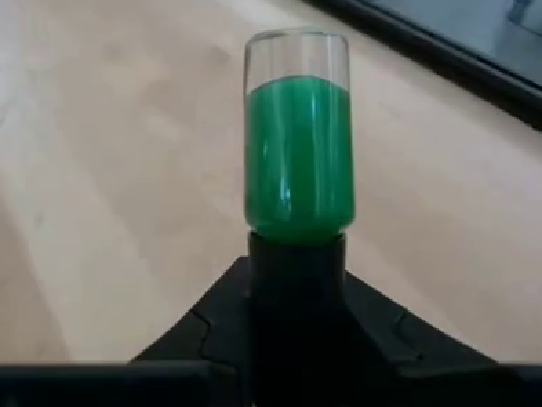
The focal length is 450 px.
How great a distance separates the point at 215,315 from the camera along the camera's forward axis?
0.239 ft

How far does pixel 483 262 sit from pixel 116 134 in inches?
8.40

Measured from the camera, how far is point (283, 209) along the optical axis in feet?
0.24

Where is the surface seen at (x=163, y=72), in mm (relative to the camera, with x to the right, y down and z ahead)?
(-79, -96, 320)

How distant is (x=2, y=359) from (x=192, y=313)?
139 millimetres

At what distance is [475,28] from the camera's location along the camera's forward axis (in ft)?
7.60

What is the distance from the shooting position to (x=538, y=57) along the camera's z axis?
2137 millimetres

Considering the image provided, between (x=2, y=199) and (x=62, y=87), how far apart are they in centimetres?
10.9

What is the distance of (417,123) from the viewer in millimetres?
293

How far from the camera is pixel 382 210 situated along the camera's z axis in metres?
0.24

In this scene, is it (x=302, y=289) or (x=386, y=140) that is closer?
(x=302, y=289)

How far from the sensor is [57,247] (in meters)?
0.21

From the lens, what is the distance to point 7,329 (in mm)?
177

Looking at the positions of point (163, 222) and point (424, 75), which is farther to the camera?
point (424, 75)

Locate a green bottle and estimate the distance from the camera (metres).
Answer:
(297, 153), 0.072 metres

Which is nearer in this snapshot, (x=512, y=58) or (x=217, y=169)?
(x=217, y=169)

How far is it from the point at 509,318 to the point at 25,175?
25.0 centimetres

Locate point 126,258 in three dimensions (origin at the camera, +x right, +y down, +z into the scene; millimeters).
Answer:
(-68, 26, 206)
